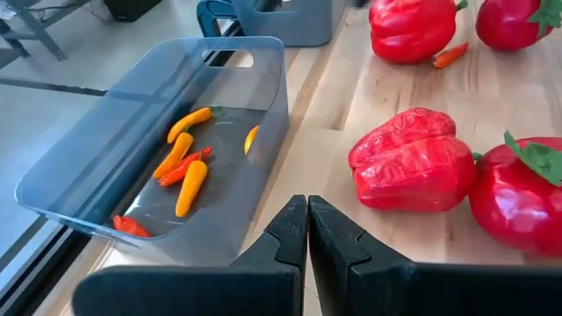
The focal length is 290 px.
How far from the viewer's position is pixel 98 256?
0.231 meters

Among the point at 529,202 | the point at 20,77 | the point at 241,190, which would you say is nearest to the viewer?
the point at 529,202

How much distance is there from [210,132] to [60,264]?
0.170 meters

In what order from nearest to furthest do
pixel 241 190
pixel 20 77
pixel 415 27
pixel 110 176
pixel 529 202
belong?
pixel 529 202, pixel 241 190, pixel 110 176, pixel 415 27, pixel 20 77

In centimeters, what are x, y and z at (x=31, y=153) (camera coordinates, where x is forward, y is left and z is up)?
(181.4, 162.3, 4.7)

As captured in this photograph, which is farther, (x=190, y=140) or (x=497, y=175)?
(x=190, y=140)

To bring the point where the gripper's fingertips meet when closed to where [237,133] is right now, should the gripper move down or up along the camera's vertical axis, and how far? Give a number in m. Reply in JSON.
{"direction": "up", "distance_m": 0.046}

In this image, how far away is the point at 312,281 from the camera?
19.2 cm

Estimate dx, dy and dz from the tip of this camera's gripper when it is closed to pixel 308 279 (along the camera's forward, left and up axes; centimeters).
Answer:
(8.3, -0.7, -6.2)

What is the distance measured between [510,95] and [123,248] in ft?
1.200

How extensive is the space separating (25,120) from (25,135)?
216 mm

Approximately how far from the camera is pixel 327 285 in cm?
7.5

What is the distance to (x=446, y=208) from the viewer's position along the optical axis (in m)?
0.185

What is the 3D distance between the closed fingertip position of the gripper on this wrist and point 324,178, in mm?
136

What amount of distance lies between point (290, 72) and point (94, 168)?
234 mm

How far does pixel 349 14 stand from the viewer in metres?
0.418

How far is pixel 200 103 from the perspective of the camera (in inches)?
13.37

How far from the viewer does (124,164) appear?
267 millimetres

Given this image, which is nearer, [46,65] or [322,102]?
[322,102]

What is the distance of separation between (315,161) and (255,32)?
226 mm

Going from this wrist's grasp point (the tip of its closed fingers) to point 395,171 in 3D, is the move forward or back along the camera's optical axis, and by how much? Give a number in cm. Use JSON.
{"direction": "forward", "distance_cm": 6.7}

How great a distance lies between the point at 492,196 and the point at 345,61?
236mm

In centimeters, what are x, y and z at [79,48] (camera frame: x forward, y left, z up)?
(275.2, 199.0, 109.4)

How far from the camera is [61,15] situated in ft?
9.426

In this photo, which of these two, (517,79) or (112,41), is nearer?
(517,79)

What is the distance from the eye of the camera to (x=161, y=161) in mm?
287

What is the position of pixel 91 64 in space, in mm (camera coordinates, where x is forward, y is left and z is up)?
(2483, 1686, 846)
